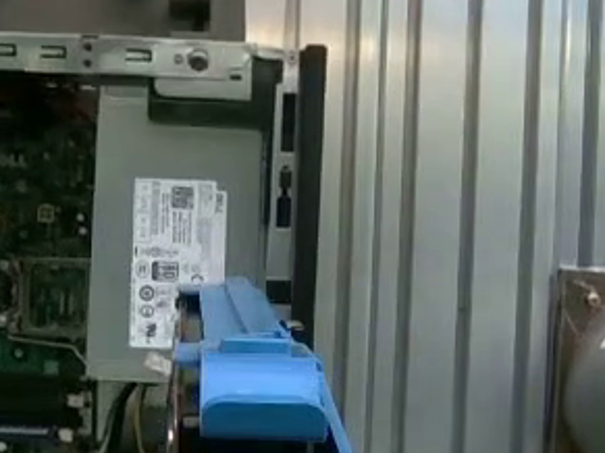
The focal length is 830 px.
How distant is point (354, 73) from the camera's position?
0.551 meters

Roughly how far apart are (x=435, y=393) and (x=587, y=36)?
10.09 inches

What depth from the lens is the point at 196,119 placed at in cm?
37.4

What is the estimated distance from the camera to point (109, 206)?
370 millimetres

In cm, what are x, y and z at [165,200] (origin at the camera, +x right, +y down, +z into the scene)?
(-6.3, -1.2, 37.3)

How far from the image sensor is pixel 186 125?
0.375 m

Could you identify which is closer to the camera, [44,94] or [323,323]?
[44,94]

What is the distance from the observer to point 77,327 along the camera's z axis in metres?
0.500

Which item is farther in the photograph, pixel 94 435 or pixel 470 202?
pixel 470 202

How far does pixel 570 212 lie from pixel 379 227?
12.7 cm

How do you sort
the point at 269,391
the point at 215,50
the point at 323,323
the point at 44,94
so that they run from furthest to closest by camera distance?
1. the point at 323,323
2. the point at 44,94
3. the point at 215,50
4. the point at 269,391

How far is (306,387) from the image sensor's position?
118 millimetres

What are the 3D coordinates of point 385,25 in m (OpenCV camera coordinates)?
(0.053, -0.131, 0.553)

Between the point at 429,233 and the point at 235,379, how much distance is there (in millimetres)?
446

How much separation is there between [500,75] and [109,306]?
320 millimetres

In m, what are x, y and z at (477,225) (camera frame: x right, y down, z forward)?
(0.113, -0.001, 0.562)

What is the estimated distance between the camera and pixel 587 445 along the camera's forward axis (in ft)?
1.797

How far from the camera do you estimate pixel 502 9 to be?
0.564m

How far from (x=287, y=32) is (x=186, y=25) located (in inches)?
2.77

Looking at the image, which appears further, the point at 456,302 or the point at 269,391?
the point at 456,302

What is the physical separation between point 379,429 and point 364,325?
2.72 inches

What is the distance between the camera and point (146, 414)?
515mm

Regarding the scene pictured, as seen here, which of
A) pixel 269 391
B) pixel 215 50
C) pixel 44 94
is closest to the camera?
pixel 269 391
